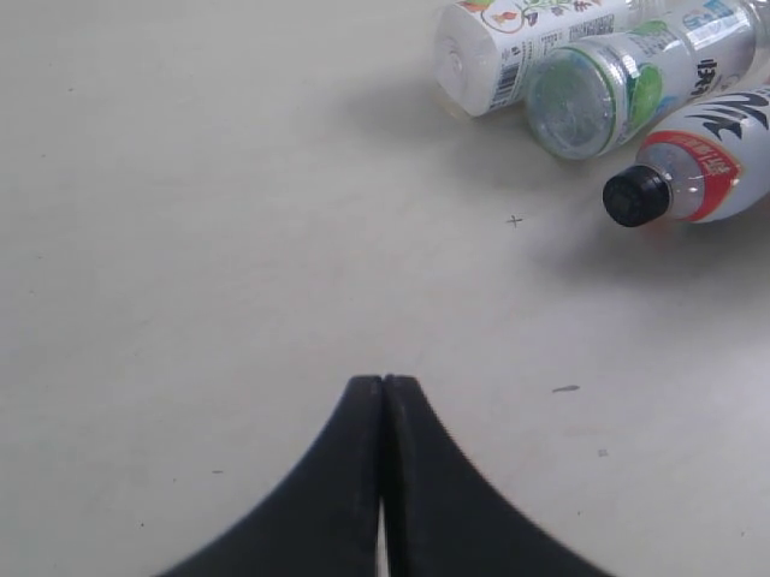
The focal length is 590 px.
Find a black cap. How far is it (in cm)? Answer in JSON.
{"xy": [638, 195], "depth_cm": 30.7}
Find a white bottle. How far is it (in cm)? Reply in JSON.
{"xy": [702, 168], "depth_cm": 30.8}
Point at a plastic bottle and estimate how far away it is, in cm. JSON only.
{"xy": [605, 87], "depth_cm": 32.9}
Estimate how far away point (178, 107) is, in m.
0.39
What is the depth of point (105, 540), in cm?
23.4
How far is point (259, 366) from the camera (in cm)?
28.1
